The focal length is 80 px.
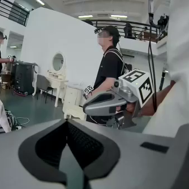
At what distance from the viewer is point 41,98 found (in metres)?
2.286

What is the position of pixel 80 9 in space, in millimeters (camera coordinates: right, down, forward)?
(-530, -6555, 4502)

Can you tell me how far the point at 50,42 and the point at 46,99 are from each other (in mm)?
2000

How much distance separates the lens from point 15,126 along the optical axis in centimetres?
95.7

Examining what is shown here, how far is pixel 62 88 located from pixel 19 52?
6.211 metres

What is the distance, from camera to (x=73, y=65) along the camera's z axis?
2.356 meters

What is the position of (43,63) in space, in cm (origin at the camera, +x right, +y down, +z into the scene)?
(-176.8, -106.7, 241.2)

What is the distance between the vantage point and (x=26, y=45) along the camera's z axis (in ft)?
7.724

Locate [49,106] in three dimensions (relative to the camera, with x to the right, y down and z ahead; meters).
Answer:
(-1.196, 0.351, 2.063)

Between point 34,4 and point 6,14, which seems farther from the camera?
point 34,4

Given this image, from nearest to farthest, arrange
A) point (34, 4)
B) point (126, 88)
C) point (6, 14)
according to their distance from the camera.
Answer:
1. point (126, 88)
2. point (6, 14)
3. point (34, 4)

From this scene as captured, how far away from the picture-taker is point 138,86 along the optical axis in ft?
0.653

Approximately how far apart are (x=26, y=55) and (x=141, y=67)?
15.910ft

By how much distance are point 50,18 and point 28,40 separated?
1.385m

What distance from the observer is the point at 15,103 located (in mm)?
1495

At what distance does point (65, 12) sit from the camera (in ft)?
14.348

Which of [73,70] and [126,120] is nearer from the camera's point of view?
[126,120]

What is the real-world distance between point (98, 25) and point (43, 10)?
2645 mm

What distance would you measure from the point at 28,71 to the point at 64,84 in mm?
1241

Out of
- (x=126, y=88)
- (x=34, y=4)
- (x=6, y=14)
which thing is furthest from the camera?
(x=34, y=4)

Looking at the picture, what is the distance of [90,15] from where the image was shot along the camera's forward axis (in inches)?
191.40

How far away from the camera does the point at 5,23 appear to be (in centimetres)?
124.3

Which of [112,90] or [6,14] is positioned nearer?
[112,90]
